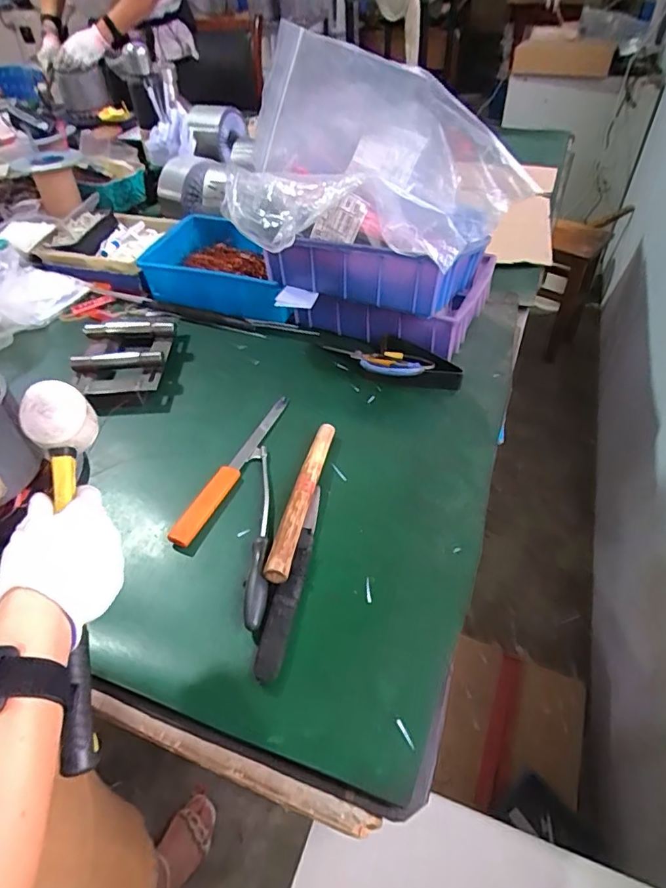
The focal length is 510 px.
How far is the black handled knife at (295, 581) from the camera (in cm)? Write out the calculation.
Edges: (316, 487), (267, 683)
True size across the line of sight ≈ 21.6 cm
Size in the image = sqrt((316 - 267)^2 + (683 - 487)^2) = 202 px
Depth = focal length * true size / size in the image = 510 * 21.6 / 202 = 54.5 cm
